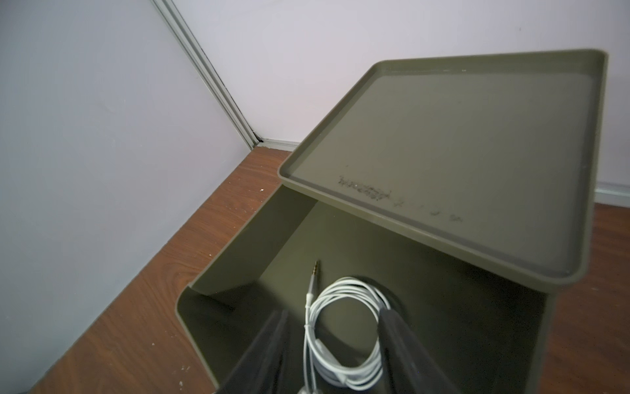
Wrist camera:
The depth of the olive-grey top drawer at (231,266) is 18.4 centimeters.
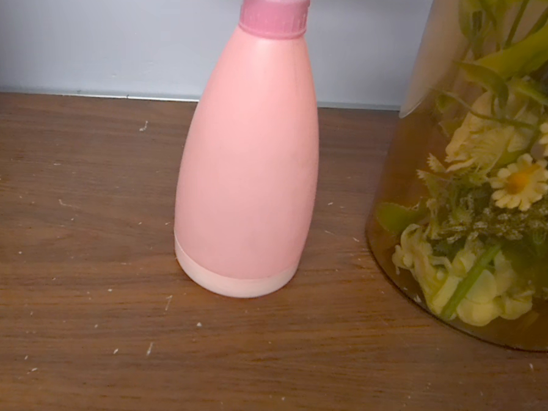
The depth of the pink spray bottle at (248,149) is 20.0 centimeters.
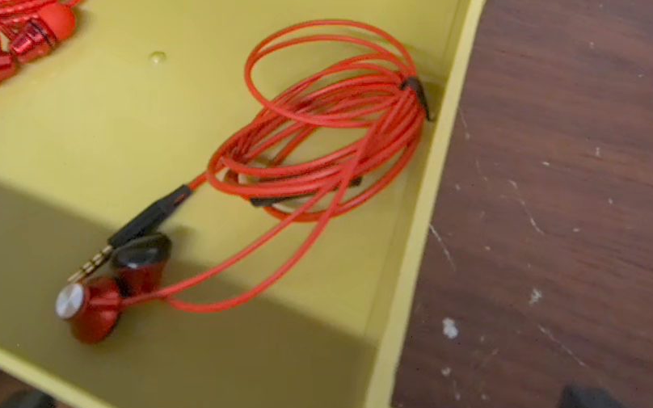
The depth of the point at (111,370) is 14.9 centimeters.
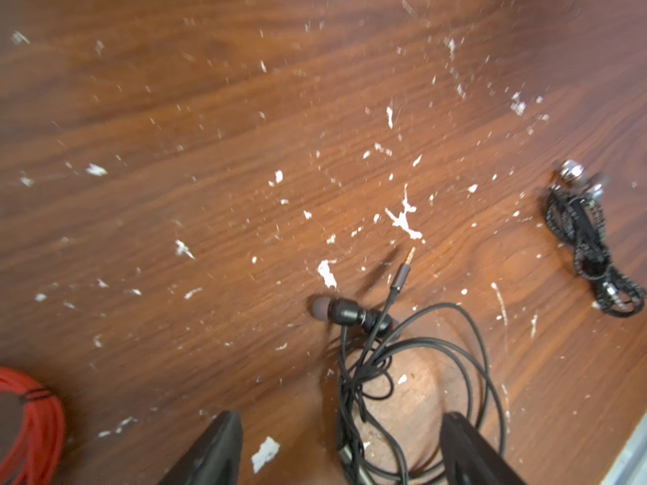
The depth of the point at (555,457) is 14.4 centimeters.
